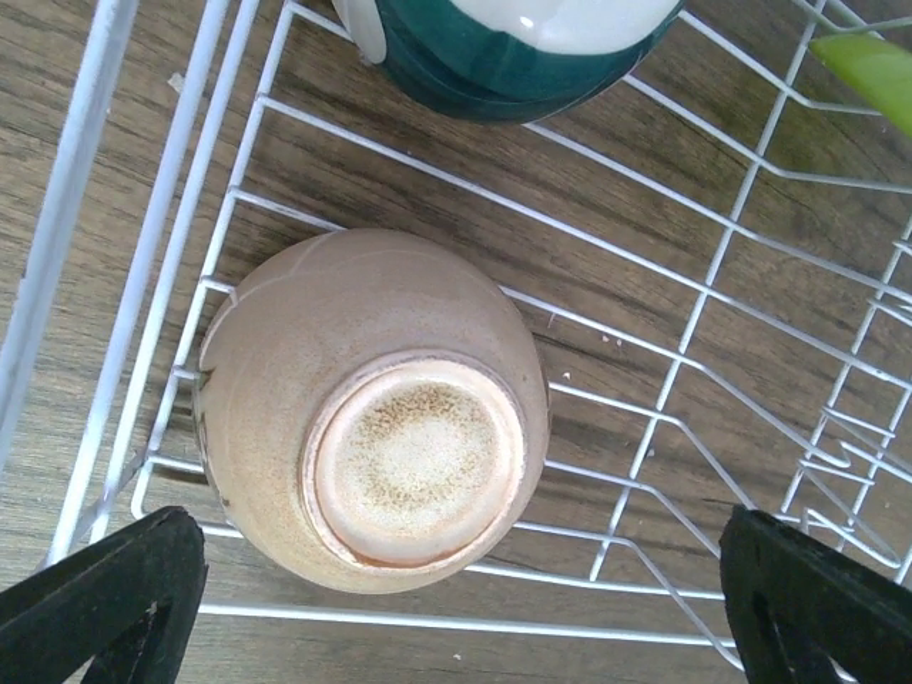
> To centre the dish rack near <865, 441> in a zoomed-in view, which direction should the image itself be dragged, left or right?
Left.
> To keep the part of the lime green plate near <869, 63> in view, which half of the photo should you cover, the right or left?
Left.
